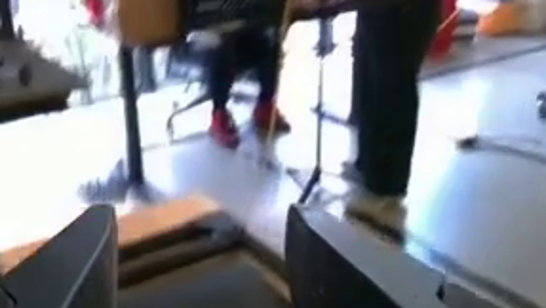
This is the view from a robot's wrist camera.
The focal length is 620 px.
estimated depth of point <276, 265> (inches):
31.2
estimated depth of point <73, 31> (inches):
136.4
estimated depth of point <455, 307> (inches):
2.9
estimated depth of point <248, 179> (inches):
121.1
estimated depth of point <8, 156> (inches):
124.2
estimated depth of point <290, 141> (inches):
136.5
